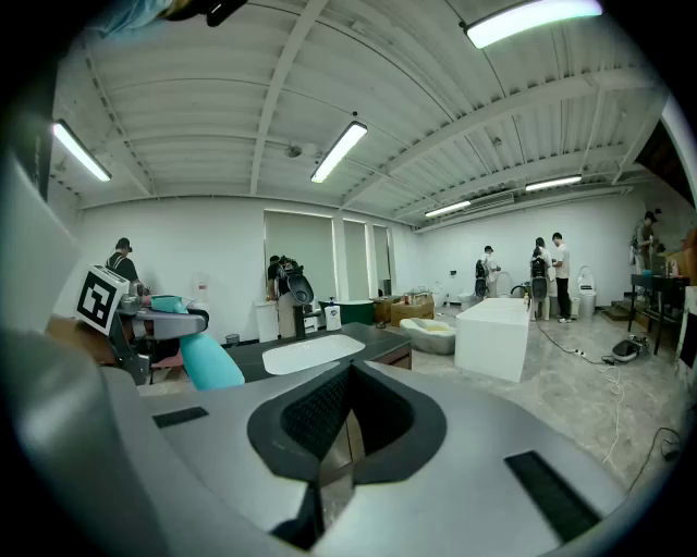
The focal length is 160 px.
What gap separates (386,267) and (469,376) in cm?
378.7

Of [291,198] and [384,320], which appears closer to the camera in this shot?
[291,198]

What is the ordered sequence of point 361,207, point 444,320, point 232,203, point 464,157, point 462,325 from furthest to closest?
point 361,207, point 444,320, point 232,203, point 464,157, point 462,325

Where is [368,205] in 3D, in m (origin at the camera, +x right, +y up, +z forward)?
(0.466, 1.872, 3.997)

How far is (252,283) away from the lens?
271.0 centimetres

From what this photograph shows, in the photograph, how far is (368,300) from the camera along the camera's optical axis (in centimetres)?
373.2

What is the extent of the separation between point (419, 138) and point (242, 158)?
254.0 centimetres

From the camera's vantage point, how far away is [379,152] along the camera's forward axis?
212.8 cm

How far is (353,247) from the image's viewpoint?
13.592 feet

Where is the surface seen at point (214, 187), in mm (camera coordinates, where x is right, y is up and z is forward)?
(-2362, 1568, 2152)

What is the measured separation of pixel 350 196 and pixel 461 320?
3.072 metres

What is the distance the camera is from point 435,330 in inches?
91.95

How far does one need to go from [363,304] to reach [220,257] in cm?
281.9

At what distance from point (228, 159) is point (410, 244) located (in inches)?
203.79

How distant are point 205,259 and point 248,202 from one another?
1302 millimetres

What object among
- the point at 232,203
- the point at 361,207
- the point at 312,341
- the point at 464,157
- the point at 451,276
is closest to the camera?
the point at 312,341

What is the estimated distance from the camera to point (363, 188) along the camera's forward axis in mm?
2946

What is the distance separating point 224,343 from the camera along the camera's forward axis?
236.1 centimetres

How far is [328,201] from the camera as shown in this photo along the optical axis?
3.402 meters

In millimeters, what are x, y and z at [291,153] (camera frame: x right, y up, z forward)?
(-677, 1424, 1564)

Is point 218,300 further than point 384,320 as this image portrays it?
No

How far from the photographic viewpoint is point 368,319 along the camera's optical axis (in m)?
3.460

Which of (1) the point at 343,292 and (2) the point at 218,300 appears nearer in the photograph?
(2) the point at 218,300
